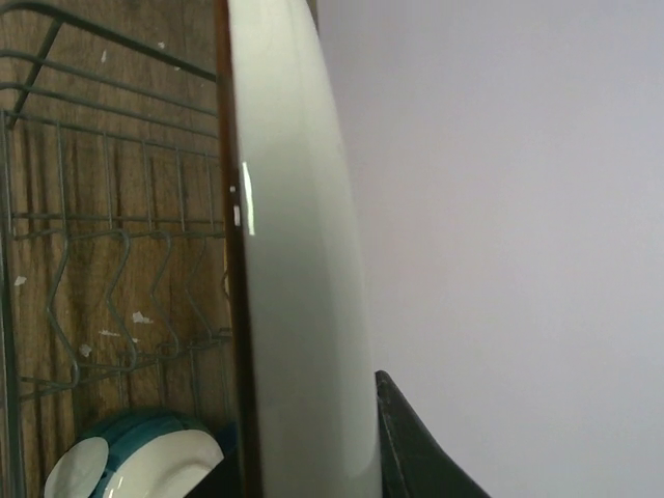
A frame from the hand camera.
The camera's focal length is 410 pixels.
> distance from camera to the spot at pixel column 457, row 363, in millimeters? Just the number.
464
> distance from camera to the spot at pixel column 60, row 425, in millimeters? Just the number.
268
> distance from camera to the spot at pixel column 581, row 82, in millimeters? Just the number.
388
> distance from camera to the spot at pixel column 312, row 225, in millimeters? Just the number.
54
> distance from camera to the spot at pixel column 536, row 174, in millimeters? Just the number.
413
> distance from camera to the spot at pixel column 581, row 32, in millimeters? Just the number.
388
